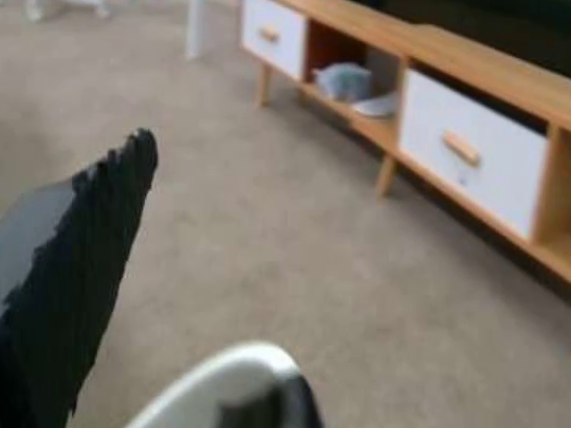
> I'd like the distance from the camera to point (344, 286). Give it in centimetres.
Somewhere near 126.2 cm.
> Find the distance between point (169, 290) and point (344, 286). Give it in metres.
Best guess: 0.406 m.
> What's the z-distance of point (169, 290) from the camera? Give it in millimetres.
Its depth is about 1191 mm.
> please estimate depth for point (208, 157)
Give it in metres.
1.744 m from the camera.
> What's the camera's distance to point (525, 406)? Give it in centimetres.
Around 100.9 cm.
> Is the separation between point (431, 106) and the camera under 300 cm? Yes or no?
Yes.
